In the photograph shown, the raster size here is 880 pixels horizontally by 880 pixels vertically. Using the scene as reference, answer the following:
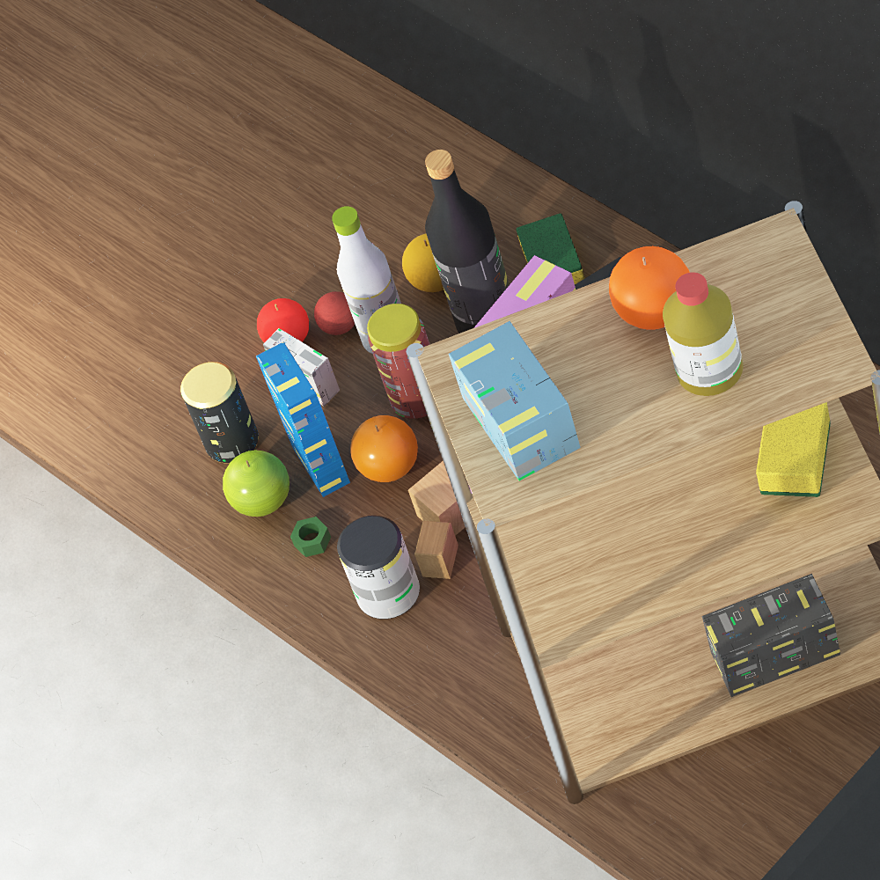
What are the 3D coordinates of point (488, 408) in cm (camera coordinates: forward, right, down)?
(328.9, 4.7, -3.0)

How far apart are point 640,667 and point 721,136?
74.5 centimetres

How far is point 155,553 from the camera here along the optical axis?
4.83m

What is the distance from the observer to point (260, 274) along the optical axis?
4.24 meters

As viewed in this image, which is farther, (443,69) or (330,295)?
(443,69)

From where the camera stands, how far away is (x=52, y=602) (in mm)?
4820

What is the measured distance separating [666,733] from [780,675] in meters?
0.14

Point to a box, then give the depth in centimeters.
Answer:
[303, 419], 390.9 centimeters

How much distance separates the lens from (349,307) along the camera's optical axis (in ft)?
13.39

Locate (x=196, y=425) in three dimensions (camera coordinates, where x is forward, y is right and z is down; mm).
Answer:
(4036, -285, -17)

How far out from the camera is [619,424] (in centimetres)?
334.3

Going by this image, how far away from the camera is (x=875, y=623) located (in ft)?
12.39

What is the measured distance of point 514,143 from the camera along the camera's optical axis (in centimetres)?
463.9

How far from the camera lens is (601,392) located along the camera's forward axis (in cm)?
337.0

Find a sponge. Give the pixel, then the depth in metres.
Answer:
(795, 454), 3.555 metres

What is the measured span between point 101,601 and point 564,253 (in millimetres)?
1022

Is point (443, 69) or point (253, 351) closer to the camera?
point (253, 351)

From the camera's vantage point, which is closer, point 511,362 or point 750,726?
point 511,362

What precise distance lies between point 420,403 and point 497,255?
7.71 inches
